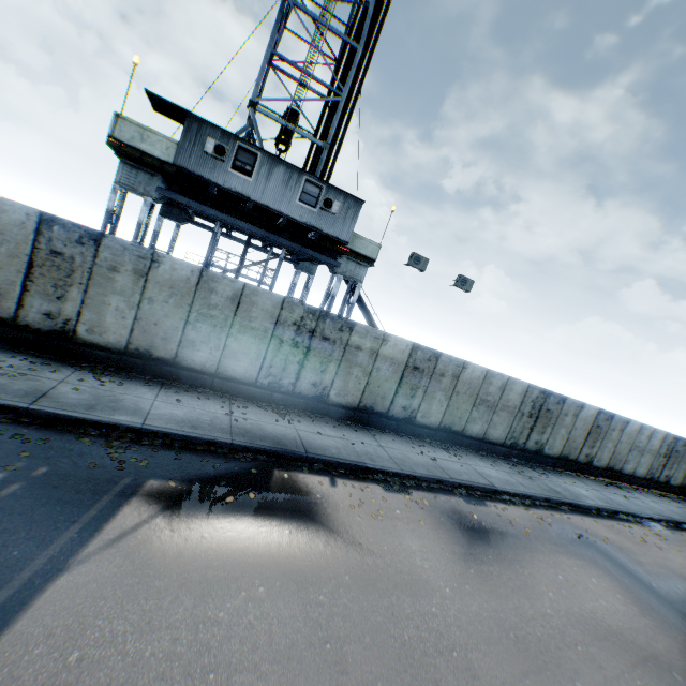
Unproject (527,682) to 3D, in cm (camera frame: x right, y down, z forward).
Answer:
(256, 471, 476)

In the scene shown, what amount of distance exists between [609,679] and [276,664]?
5.37 metres

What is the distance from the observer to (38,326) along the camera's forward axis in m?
8.64

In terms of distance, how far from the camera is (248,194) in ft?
41.8

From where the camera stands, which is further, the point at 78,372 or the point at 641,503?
the point at 641,503

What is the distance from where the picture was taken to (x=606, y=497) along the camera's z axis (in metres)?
14.6

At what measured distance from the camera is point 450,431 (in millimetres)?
13773

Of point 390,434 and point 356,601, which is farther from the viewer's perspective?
point 390,434

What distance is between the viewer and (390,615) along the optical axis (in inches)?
197

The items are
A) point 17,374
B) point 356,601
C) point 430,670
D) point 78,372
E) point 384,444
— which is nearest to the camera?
point 430,670

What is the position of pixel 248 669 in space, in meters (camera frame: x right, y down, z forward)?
(-1.02, 3.50, 3.68)

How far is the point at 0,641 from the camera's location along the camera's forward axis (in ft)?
10.4

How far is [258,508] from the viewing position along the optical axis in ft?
20.6

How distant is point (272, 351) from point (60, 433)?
5.52 meters

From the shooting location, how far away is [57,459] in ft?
18.6

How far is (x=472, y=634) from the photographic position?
5.23 metres

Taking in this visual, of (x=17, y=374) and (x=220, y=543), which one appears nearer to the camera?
(x=220, y=543)

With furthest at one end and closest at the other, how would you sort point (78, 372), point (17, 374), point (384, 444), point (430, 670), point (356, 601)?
point (384, 444) > point (78, 372) > point (17, 374) > point (356, 601) > point (430, 670)

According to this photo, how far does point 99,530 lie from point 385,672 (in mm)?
4135

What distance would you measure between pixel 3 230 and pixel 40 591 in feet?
27.2

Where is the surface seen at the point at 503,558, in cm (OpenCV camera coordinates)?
(353, 475, 755)

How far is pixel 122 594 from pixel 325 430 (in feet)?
22.7

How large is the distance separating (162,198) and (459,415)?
1464cm
